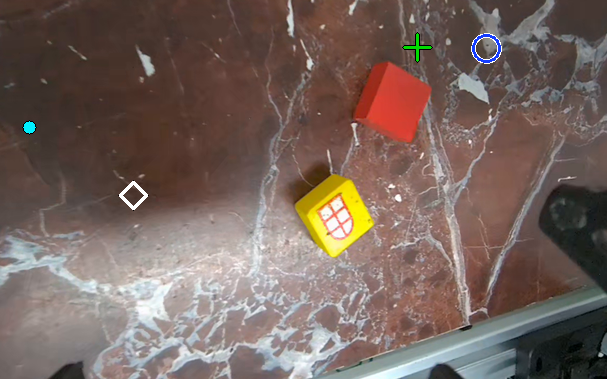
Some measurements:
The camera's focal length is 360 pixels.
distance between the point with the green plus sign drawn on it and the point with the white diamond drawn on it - 17 cm
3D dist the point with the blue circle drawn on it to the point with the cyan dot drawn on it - 25 cm
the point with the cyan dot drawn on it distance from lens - 14 cm
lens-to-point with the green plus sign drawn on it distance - 21 cm
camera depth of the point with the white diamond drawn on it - 17 cm
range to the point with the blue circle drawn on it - 23 cm
